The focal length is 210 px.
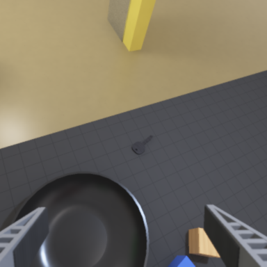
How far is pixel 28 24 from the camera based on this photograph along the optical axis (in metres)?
1.816

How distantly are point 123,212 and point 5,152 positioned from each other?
21.3 centimetres

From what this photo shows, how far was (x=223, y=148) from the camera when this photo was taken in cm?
43.4

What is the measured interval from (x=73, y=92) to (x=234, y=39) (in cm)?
198.4

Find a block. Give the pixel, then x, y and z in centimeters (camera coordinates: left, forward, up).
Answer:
(201, 243), at (-9.6, 29.9, -15.7)

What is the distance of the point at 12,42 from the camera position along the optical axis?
1667 millimetres

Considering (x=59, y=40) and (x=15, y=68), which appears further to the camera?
(x=59, y=40)

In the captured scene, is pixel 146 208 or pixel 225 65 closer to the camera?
pixel 146 208

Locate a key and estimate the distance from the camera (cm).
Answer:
(140, 146), 38.9 cm

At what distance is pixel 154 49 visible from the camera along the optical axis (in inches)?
79.75

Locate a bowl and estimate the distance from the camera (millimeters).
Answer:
(89, 222), 305 millimeters

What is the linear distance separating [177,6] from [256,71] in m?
1.201

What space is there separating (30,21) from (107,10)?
789mm

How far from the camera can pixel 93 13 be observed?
6.867ft

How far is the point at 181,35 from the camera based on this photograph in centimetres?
224.1

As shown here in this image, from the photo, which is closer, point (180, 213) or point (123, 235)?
point (123, 235)

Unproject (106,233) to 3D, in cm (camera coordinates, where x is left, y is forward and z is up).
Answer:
(4.0, 30.4, -14.7)

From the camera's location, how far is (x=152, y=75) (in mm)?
1838

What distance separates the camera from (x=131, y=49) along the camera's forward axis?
191.3cm

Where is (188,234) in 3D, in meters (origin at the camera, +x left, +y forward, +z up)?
(-0.087, 0.333, -0.161)
